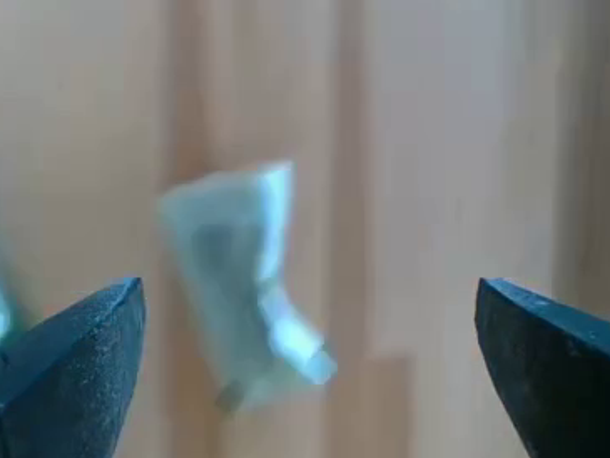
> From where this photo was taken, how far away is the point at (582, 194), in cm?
16.6 cm
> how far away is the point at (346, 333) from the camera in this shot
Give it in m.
0.151 m
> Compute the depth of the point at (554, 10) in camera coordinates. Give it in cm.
15.4 cm
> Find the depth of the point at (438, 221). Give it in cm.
15.4 cm
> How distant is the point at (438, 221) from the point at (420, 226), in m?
0.006 m
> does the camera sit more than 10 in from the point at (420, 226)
No
